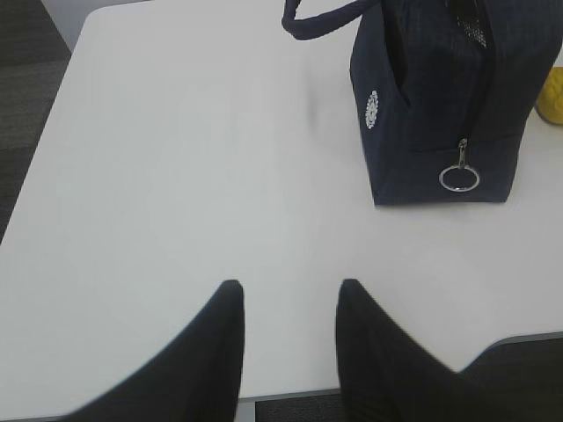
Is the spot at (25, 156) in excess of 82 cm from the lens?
Yes
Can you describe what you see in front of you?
I'm looking down at a white tabletop with a dark navy bag near the top right, and part of a yellow object shows at the right edge. The two black fingers of my gripper are at the bottom of the view. Much of the table is bare, and a dark surface shows beyond its edges.
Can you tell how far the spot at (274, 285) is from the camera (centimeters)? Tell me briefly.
Relative to the camera, the spot at (274, 285) sits at a depth of 33.3 cm.
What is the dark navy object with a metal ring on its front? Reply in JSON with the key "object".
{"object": "bag"}
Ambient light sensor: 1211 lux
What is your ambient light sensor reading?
My ambient light sensor reads 1211 lux.
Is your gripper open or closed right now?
It's open.
